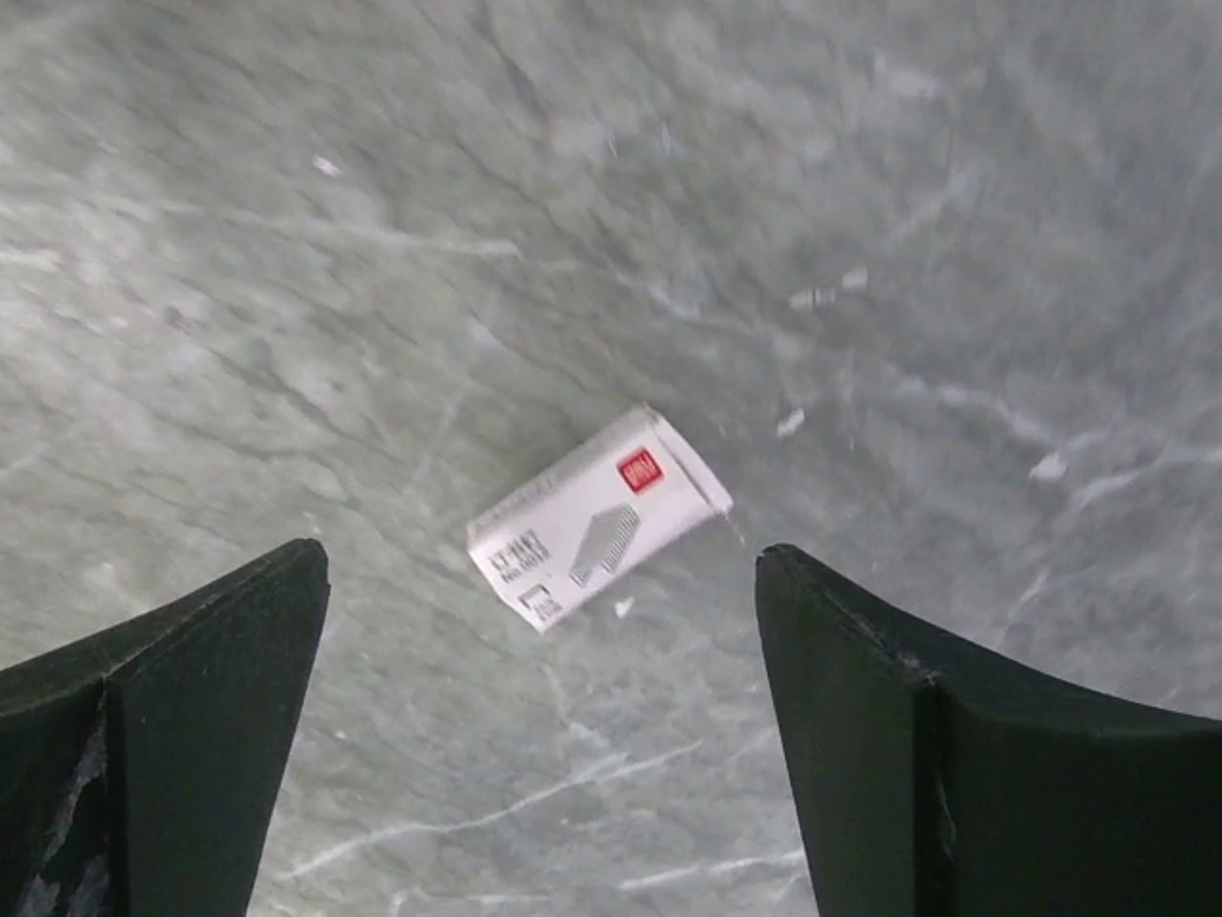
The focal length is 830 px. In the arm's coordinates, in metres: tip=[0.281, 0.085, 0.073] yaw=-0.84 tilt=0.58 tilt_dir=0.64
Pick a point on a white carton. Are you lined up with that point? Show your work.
White carton: pixel (621, 497)
Going straight down, the gripper lands at: (536, 451)
Offset right in the picture: about 0.019 m
Offset up in the picture: about -0.007 m
Picture right, in the arm's axes = (cos(yaw), sin(yaw)) = (cos(-0.84), sin(-0.84)) = (0.667, -0.745)
Picture up, in the arm's axes = (-sin(yaw), cos(yaw)) = (0.745, 0.667)
Move = offset right * picture right + offset up * picture up = 0.019 * (0.667, -0.745) + (-0.007) * (0.745, 0.667) = (0.007, -0.019) m
Goal = tip + move = (0.281, 0.085) + (0.007, -0.019) = (0.288, 0.066) m
Length of the move = sqrt(0.007^2 + (-0.019)^2) = 0.02025 m
Lined up (within 0.02 m)? 0.02025 >= 0.02, so no
